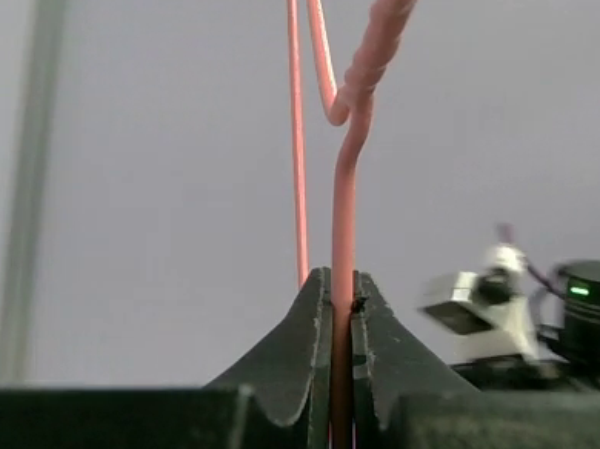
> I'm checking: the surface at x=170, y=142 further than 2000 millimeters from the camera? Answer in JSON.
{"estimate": false}
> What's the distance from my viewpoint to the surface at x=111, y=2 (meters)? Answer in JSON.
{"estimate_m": 0.884}
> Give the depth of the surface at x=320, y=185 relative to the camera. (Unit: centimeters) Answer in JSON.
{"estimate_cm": 81.8}
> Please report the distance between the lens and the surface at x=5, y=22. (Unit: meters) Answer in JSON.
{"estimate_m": 0.845}
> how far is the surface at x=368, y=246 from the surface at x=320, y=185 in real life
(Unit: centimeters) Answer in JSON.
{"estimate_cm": 10.6}
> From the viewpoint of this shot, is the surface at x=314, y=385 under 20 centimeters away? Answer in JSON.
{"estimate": true}
